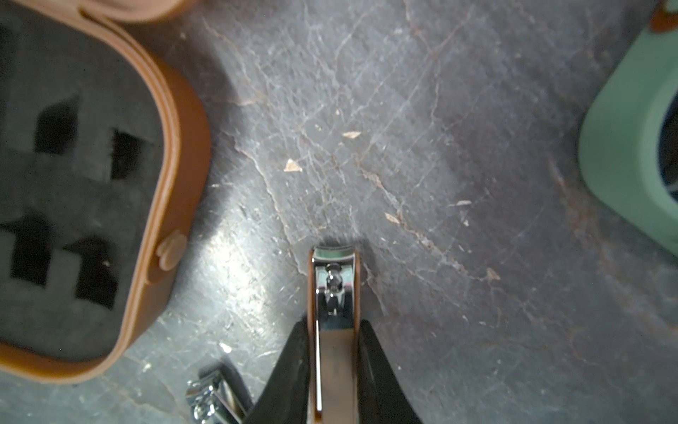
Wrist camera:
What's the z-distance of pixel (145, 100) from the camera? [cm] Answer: 6.9cm.
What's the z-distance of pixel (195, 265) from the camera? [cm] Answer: 9.4cm.
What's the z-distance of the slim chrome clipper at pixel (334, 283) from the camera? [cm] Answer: 8.7cm.
